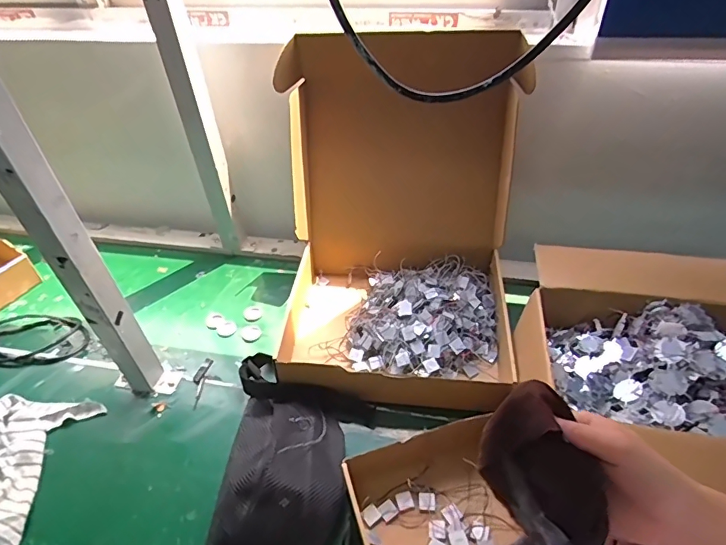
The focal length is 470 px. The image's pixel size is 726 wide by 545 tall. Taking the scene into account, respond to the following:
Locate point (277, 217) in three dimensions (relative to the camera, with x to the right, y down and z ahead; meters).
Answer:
(-0.186, -0.121, 1.027)

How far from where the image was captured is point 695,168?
85.7 cm

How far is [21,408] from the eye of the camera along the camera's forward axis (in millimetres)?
725

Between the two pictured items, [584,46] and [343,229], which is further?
[343,229]

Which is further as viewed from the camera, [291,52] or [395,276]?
[395,276]

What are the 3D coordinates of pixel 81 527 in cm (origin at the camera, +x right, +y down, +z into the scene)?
(-36.1, 32.7, 60.2)

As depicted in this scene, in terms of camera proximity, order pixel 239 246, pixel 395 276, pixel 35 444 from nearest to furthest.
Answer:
pixel 35 444 < pixel 395 276 < pixel 239 246

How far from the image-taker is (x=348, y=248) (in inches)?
37.55

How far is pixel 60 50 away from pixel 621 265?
1.072 m

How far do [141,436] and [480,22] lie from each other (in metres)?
0.819

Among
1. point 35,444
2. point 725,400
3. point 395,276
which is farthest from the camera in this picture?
point 395,276

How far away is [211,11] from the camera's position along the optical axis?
82.8 cm

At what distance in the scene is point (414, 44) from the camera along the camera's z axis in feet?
2.352

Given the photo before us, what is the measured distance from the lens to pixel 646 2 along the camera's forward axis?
63.6 centimetres

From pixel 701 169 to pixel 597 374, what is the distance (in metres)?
0.514

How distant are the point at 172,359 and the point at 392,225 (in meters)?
0.469

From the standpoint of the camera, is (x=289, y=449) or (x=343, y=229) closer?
(x=289, y=449)

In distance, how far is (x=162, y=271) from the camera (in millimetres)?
977

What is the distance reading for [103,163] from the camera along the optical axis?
1011 mm

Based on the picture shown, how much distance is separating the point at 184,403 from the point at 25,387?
0.273 m

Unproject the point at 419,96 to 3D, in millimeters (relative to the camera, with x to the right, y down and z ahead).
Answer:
(45, -139, 372)

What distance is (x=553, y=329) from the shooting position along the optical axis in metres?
0.721

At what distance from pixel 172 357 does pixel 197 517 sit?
0.961 ft
